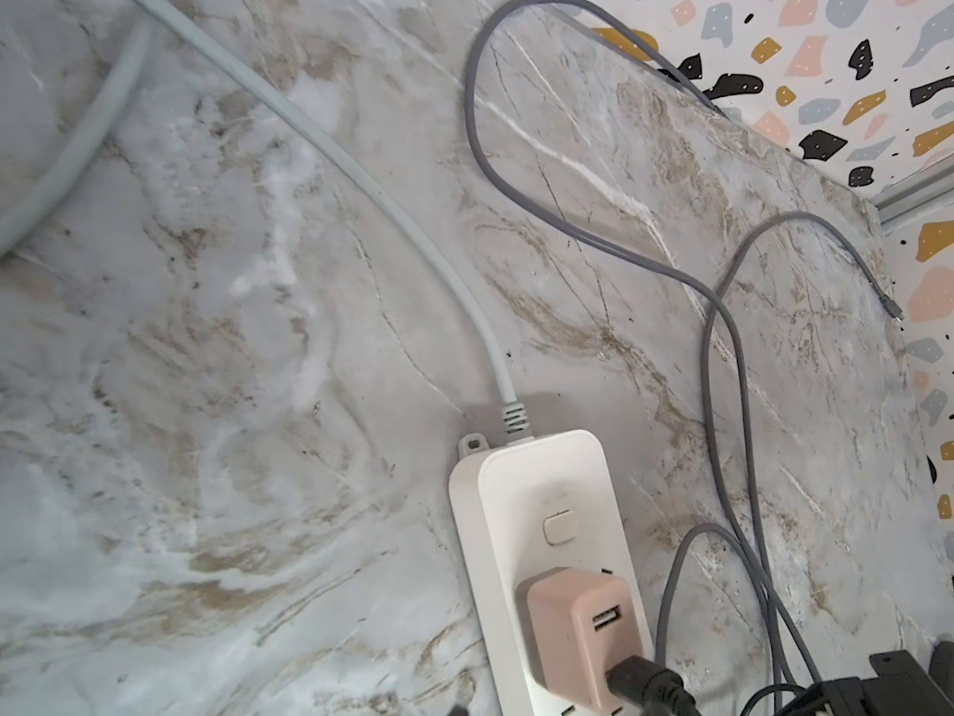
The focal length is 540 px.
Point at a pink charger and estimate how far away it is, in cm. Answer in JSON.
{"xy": [580, 636], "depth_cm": 19.1}
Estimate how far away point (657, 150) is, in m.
0.391
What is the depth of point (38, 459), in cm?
16.5
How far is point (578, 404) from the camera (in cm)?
30.1
